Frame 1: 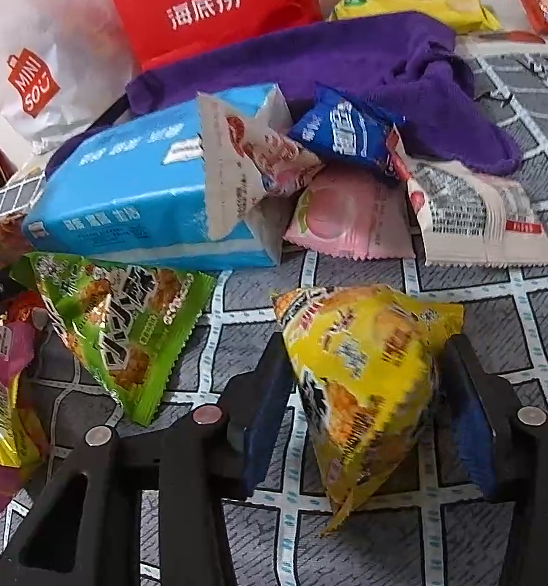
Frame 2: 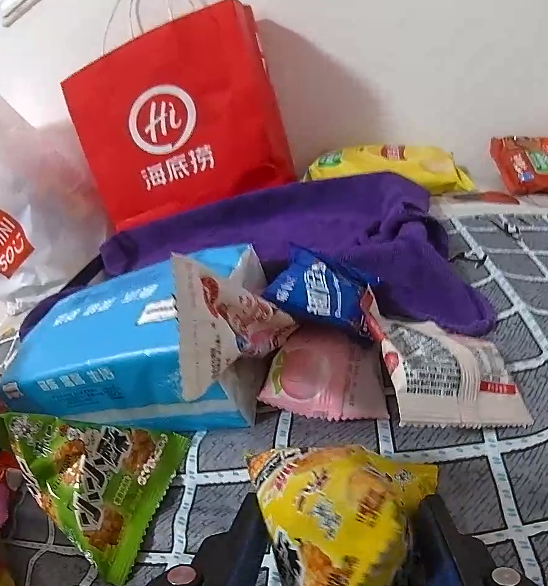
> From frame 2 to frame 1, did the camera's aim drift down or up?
Down
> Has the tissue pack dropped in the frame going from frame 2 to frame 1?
No
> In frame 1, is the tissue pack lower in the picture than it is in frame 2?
No
